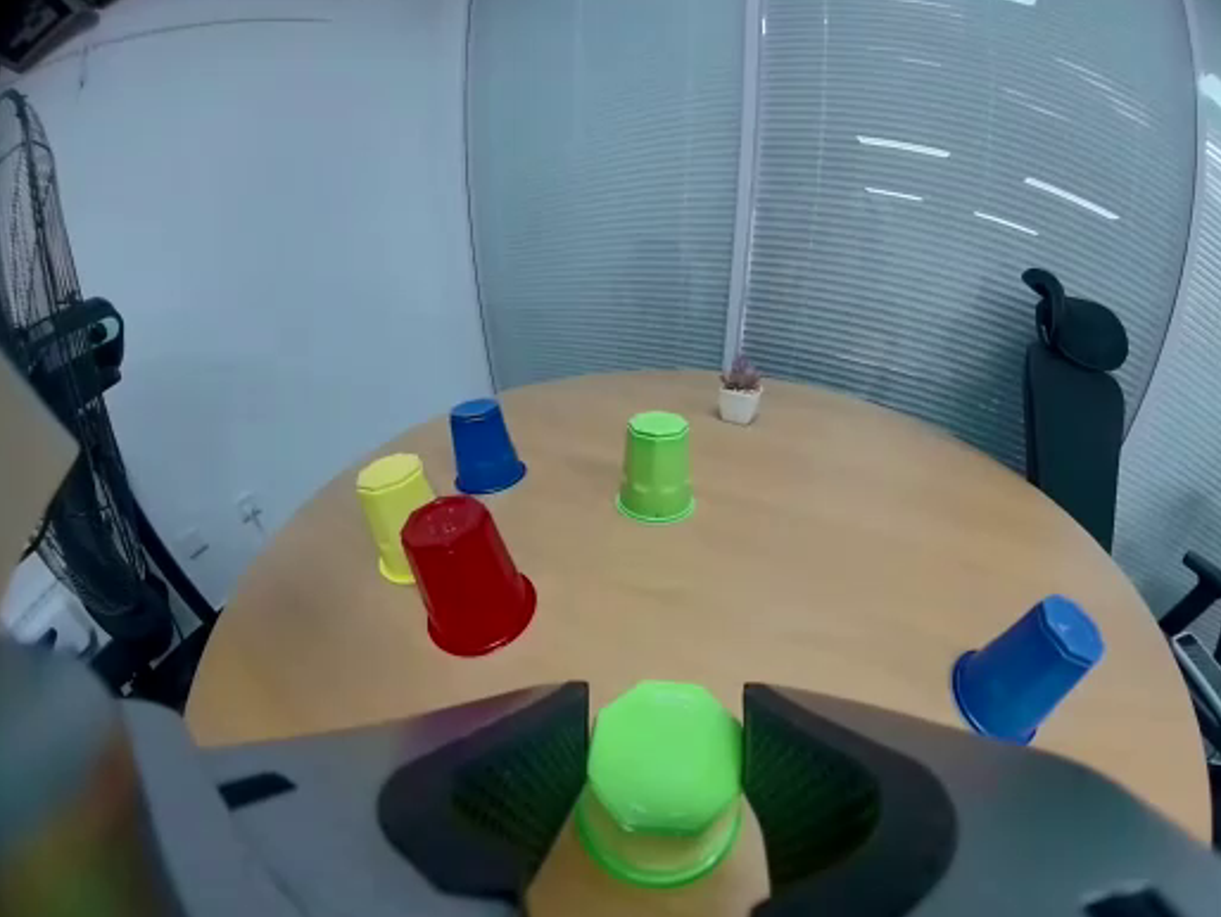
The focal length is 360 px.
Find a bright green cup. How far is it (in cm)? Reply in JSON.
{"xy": [659, 466], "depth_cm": 28.6}
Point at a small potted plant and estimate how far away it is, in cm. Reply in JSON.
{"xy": [737, 383], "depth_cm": 47.3}
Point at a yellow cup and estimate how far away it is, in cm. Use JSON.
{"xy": [395, 488], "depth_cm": 21.0}
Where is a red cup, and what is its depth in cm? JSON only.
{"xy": [478, 602], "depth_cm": 18.9}
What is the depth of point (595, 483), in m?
0.36
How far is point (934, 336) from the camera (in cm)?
69.6
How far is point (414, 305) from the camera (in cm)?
120.6
